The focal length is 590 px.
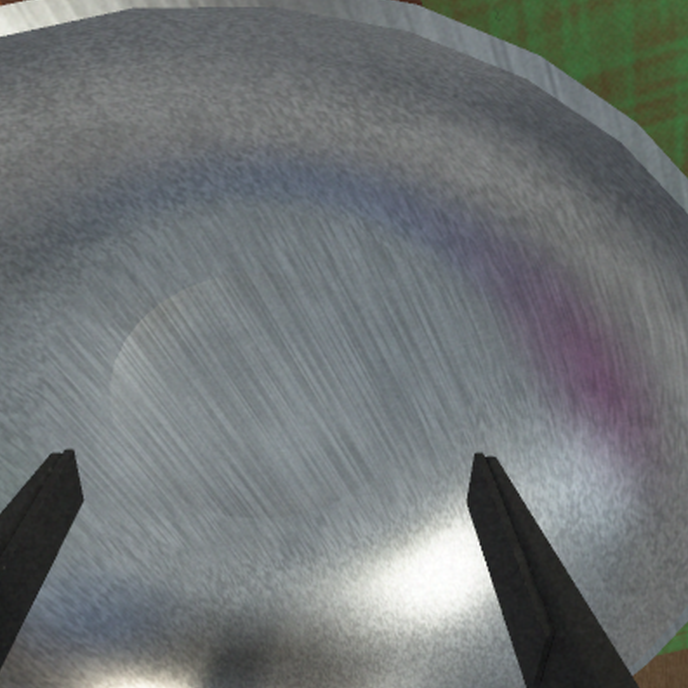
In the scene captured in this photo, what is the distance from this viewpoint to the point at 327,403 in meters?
0.160

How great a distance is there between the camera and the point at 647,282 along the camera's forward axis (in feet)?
0.372

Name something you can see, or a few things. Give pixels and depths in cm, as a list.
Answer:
- bowl (271, 379): 15.5 cm

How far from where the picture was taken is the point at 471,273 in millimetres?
137

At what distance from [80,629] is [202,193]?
12.9 centimetres

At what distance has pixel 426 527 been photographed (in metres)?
0.179

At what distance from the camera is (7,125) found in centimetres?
9.5

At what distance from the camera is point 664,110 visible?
0.134 metres

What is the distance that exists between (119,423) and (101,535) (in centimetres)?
3.7

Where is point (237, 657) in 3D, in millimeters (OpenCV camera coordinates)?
(-32, 95, 182)

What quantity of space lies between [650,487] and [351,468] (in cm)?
7.5

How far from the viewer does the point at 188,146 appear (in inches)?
4.41

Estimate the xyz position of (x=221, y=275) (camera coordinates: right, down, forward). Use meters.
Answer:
(-0.029, -0.016, 0.139)

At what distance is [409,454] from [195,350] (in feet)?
0.220

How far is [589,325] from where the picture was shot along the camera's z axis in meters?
0.132
